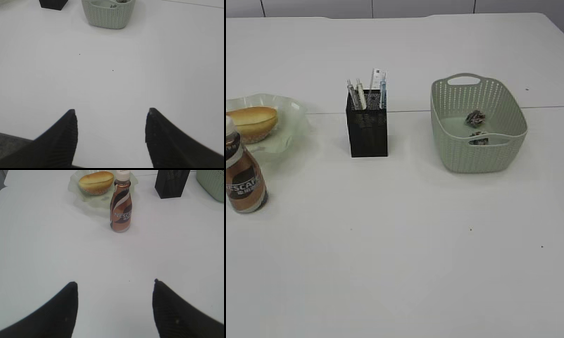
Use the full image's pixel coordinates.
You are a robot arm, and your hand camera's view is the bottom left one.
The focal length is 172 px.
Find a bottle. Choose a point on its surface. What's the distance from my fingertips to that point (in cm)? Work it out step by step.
Where the fingertips would meet: pixel (115, 293), depth ≈ 12.0 cm
Bottle: pixel (121, 207), depth ≈ 41.8 cm
Ahead = object depth − fingertip depth = 41.8 − 12.0 = 29.8 cm
Right of the fingertips ≈ 2.0 cm
Down from the fingertips ≈ -13.1 cm
Distance = √(ahead² + right² + down²) = √(29.8² + 2.0² + (-13.1)²) = 32.6 cm
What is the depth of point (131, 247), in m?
0.45
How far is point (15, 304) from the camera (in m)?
0.35
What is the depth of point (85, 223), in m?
0.51
